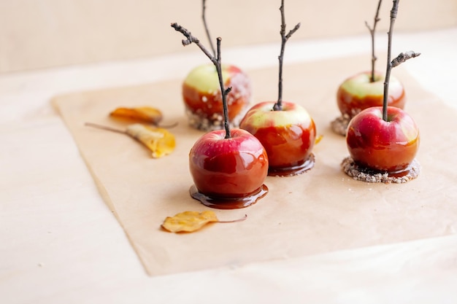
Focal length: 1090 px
Q: Say the depth of pixel (134, 137). No need to be exact.
A: Around 1173 mm.
Q: does the bare branch stick at (217, 65) sit further than 1400 mm away from the lens
A: No.
Q: What's the distance from my viewpoint to pixel (355, 212)? No need to be exact.
A: Around 968 mm.
Q: What's the z-distance of the red caramel apple at (228, 169) from the camera? No need to be exact.
A: Around 978 mm.
Q: how about pixel (242, 176), is it farther than 500 mm from the camera
A: Yes.
Q: Could you estimate how far pixel (417, 233) is from the camera? No need to be exact.
A: Around 924 mm.
